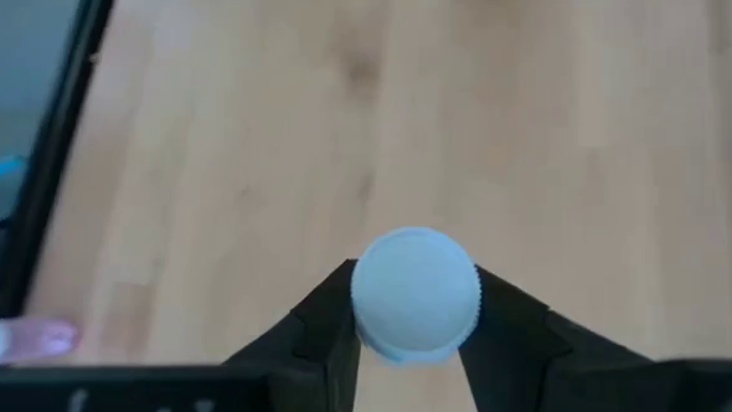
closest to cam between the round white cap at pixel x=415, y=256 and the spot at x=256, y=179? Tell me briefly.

The round white cap at pixel x=415, y=256.

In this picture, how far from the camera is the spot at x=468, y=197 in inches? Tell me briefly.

About 10.7 inches from the camera.

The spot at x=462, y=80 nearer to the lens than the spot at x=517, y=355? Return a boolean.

False

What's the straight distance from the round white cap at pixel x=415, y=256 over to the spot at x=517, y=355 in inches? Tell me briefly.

Looks like 1.1 inches.

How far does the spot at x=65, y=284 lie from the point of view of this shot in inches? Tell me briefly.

Looks like 11.1 inches.

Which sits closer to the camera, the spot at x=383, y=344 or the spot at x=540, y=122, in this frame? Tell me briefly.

Going with the spot at x=383, y=344.

